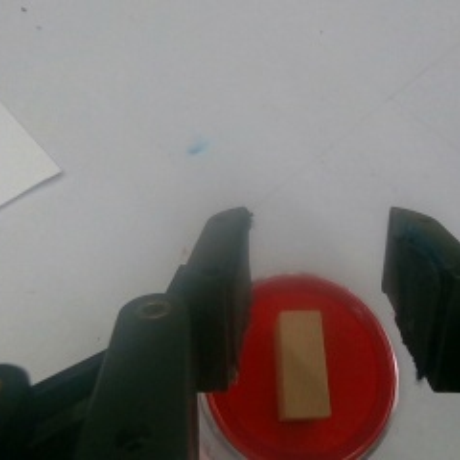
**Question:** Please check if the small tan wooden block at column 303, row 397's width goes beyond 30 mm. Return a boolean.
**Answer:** False

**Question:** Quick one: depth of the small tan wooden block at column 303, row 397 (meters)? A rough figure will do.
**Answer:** Around 0.13 m

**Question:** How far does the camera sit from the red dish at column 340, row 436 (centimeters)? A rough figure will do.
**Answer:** Around 15 cm

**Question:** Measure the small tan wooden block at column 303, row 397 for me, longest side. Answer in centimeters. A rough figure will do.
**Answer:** Around 4 cm

